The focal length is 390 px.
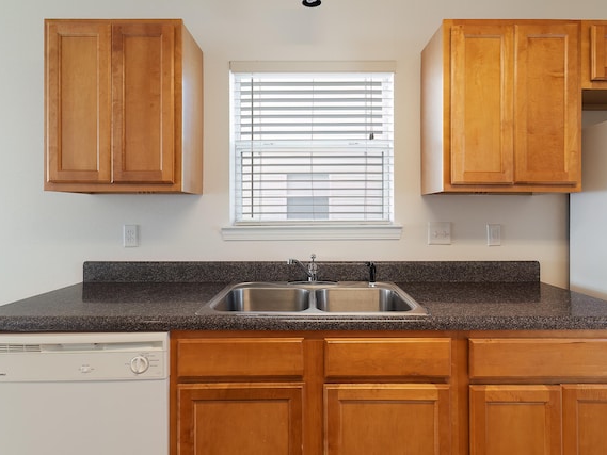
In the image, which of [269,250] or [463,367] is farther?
[269,250]

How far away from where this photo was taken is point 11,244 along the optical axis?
82.9 inches

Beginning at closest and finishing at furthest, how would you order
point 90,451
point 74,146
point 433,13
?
point 90,451, point 74,146, point 433,13

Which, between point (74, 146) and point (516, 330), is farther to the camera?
point (74, 146)

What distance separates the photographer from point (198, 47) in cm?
203

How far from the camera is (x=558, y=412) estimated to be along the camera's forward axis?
1306 millimetres

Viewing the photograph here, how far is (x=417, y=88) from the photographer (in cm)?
205

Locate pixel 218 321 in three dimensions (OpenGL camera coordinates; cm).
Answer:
(-29, -32, -134)

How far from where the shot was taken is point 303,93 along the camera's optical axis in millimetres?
2127

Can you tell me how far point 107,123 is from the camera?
5.58 ft

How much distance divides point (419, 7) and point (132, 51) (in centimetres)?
147

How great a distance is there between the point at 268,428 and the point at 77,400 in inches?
25.6

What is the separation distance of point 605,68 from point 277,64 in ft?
4.97

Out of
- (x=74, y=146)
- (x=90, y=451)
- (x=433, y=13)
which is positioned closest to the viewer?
(x=90, y=451)

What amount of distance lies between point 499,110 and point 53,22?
1.97 m

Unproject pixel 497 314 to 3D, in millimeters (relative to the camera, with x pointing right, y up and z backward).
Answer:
(684, -308, -1344)

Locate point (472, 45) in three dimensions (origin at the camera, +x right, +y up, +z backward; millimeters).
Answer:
(729, 789, -1653)

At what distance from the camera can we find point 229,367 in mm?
1339

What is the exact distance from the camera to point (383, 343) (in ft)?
4.39

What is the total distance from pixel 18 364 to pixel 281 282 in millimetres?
1103

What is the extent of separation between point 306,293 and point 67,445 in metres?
1.07

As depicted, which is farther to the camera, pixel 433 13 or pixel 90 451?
pixel 433 13

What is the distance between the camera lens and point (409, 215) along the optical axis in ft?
6.79
